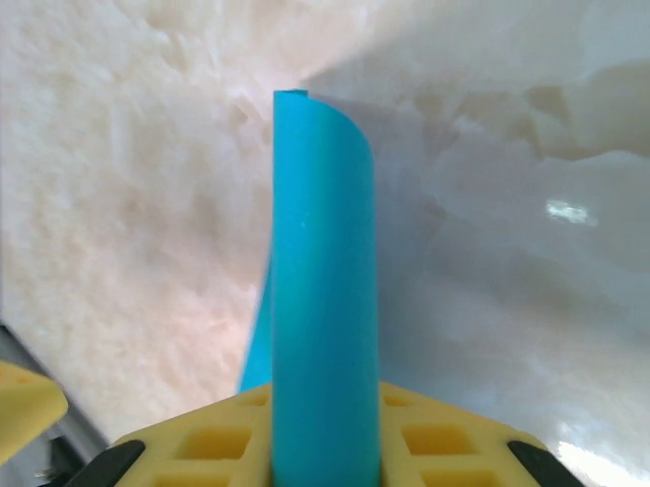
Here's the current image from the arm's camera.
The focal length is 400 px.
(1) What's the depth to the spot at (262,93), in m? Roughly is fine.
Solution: 0.18
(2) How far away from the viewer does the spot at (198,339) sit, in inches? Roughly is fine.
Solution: 9
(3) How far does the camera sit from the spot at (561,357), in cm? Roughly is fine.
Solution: 12
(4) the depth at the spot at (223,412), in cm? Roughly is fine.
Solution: 7
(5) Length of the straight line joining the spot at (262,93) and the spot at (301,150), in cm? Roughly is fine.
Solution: 13
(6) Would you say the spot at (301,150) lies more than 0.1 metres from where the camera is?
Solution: Nope.
